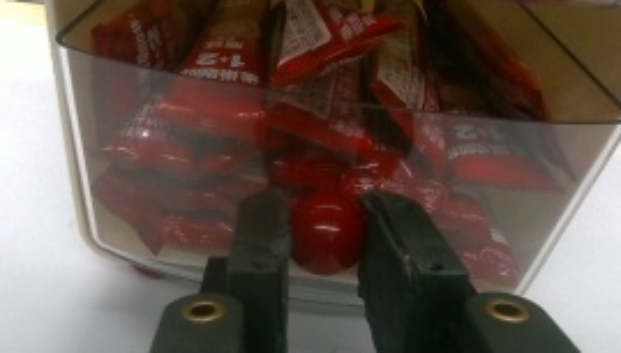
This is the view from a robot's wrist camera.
How far back from the lens is the point at (x=354, y=169) in cm? No need to be exact. Just the number.
10
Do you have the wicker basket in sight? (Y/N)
N
camera to the point at (x=197, y=222) distance pls
I need it in cm. No need to be exact. Just the number.
13
Find a red knob and give the pixel.
(x=328, y=229)
